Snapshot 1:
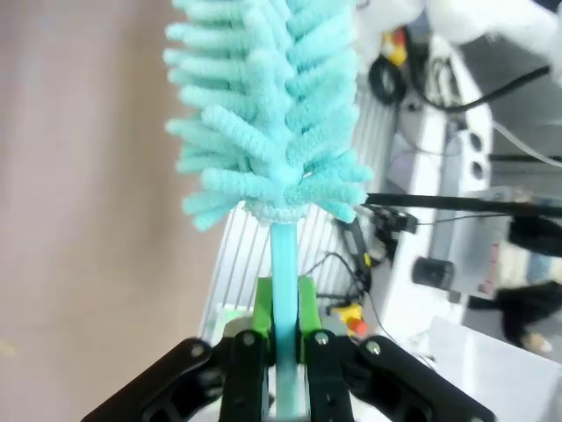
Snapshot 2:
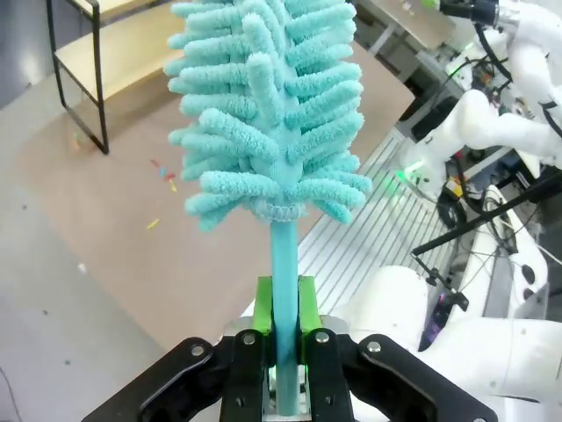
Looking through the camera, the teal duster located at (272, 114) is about 0.100m away.
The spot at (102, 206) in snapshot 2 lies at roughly 0.559m from the camera.
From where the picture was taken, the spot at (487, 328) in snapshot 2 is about 0.346m away.
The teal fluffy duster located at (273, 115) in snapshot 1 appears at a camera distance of 0.099m.
